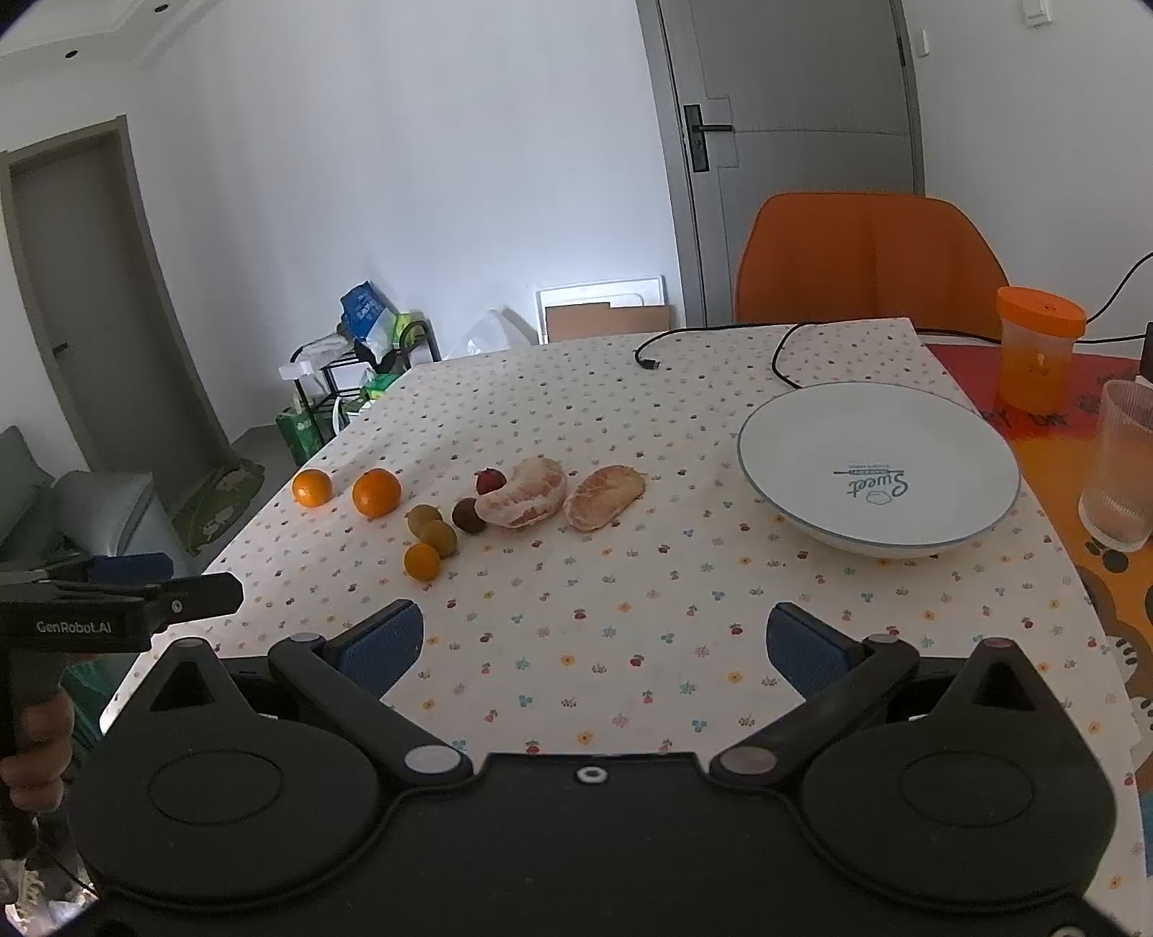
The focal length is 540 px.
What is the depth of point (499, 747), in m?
0.243
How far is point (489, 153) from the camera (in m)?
1.629
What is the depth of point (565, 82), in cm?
144.2
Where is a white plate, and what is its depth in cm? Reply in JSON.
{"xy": [883, 470], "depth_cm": 36.1}
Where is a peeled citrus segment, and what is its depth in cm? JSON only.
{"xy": [610, 489], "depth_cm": 38.9}
